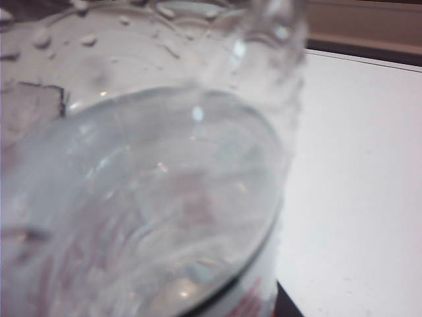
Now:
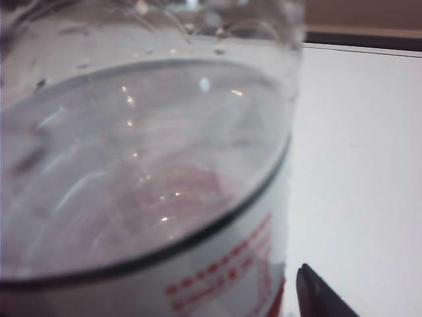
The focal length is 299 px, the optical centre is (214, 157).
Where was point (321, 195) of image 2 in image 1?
[336, 191]
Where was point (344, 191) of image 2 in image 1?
[357, 190]
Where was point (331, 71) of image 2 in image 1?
[354, 82]
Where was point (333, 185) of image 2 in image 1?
[348, 184]
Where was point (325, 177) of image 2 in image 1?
[340, 176]
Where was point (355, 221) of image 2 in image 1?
[365, 216]
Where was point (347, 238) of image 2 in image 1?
[356, 230]
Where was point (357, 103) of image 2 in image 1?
[375, 113]
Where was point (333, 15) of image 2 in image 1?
[360, 28]
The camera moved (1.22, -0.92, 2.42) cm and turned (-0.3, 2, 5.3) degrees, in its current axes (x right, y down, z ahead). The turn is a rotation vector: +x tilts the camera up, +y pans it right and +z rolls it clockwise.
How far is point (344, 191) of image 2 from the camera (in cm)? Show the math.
Match in image 1: (357, 190)
Lens distortion: small
Without the rotation = (357, 190) rotated by (0.3, -2, -5.3) degrees = (347, 175)
Parallax in y = 175 - 191 = -16 px
Pixels from centre = 175 - 157 = 18 px
Depth = (focal length * move down - pixels from centre * move ahead) / parallax = (299 * (-0.92) - 18 * 2.42) / (-16) = (-275.08 - 43.56) / (-16) = -318.64 / (-16) = 19.9 cm
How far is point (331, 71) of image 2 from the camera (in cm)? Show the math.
Match in image 1: (354, 82)
Lens distortion: small
Without the rotation = (354, 82) rotated by (0.3, -2, -5.3) degrees = (334, 70)
Parallax in x = 334 - 331 = 3 px, too small to triangulate
Depth: about 35.2 cm
